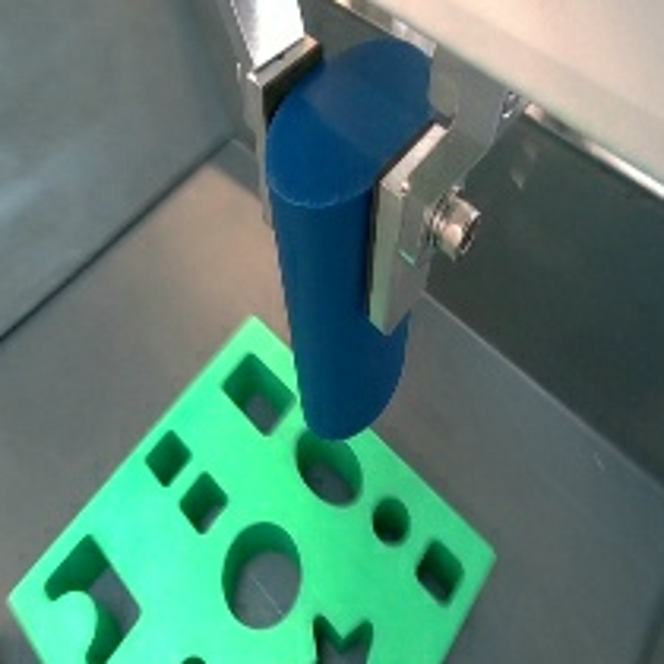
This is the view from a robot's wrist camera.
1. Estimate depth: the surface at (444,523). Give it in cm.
33.8 cm
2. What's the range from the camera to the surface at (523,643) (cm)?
35.1 cm
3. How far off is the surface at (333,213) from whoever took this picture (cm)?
11.1 cm
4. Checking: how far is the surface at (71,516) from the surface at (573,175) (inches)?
16.5 in
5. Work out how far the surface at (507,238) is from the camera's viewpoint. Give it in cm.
40.0 cm
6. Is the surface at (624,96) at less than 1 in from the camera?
no
